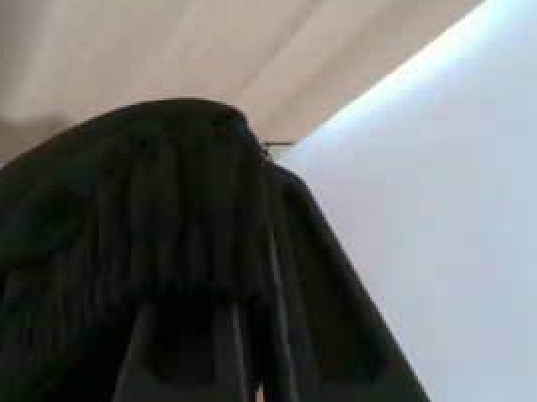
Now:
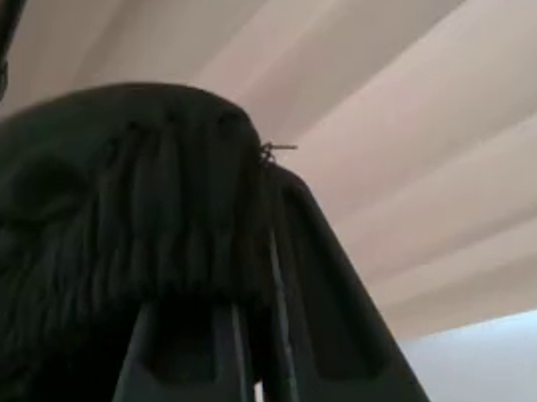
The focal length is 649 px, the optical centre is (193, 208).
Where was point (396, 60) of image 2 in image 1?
out of view
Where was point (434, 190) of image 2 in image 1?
out of view
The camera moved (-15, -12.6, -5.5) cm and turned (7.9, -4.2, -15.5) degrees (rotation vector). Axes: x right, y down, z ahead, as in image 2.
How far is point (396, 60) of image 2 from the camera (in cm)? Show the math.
Match in image 1: out of view, so can't triangulate
Estimated depth ≈ 72.2 cm
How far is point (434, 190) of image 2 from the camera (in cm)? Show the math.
Match in image 1: out of view, so can't triangulate
Estimated depth ≈ 92.9 cm
